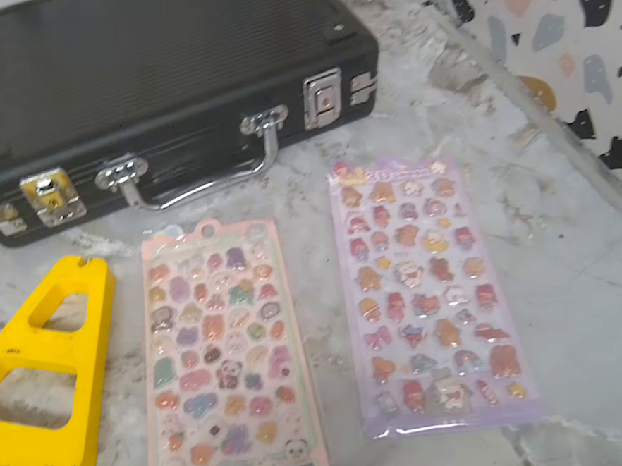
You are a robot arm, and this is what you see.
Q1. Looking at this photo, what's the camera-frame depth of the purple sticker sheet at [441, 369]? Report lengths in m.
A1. 0.270 meters.

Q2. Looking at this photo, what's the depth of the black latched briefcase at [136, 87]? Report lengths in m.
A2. 0.327 meters.

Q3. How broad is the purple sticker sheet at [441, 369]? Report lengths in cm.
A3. 9.5 centimeters.

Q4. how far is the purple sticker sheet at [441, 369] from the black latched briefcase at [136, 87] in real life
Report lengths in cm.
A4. 26.4 centimeters.

